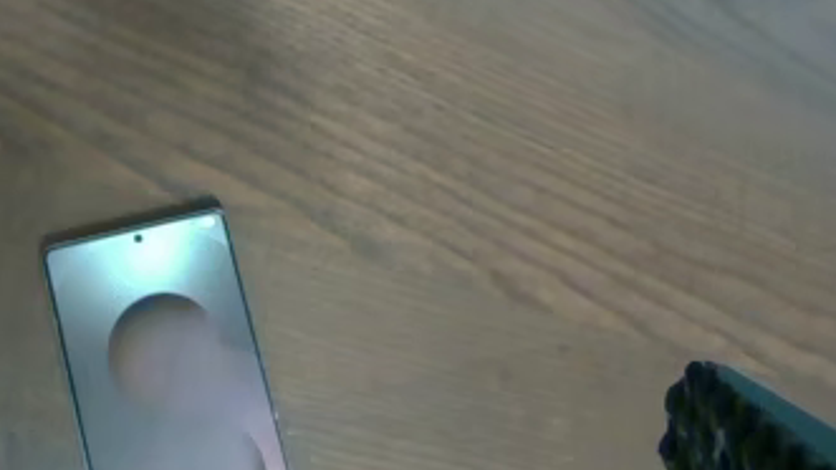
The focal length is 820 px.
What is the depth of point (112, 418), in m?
0.311
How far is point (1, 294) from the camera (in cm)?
31.4
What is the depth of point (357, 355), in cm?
36.9
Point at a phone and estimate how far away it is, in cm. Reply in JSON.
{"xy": [155, 332], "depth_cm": 32.5}
